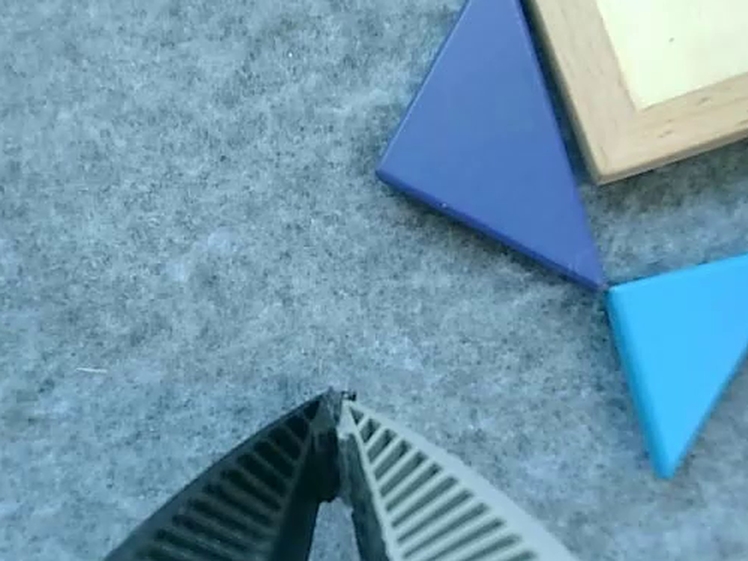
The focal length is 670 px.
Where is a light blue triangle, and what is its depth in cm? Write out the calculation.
Pixel: (688, 341)
Endpoints: (614, 287), (740, 362)
Size in pixels = √((740 - 614)² + (362 - 287)²) = 147 px
Real size ≈ 2.3 cm
Distance = focal length × real size / size in pixels = 670 × 2.3 / 147 = 10.5 cm
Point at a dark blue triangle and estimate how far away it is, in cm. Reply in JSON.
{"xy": [497, 145], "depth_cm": 12.2}
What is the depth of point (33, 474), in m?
0.144
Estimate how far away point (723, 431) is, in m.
0.120
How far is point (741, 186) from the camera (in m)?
0.123
